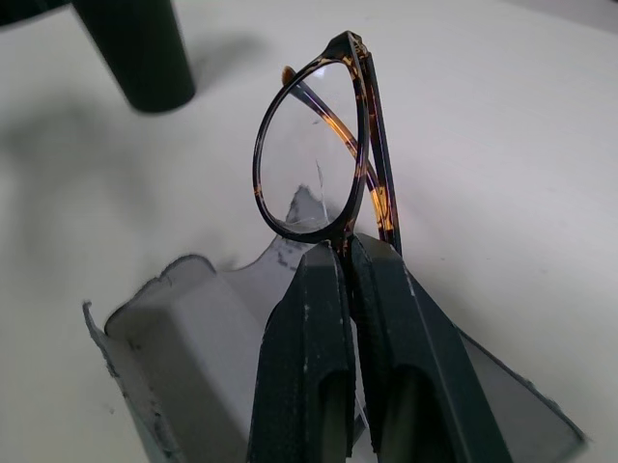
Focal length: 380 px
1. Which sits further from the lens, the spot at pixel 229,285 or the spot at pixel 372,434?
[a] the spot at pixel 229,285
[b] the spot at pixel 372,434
a
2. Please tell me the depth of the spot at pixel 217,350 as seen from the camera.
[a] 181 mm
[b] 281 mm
a
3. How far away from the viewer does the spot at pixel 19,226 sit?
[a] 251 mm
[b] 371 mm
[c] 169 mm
a
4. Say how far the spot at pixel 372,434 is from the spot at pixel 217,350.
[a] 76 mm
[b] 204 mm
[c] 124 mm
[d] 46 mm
c
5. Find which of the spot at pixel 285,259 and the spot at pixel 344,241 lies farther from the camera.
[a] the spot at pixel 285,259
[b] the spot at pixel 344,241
a
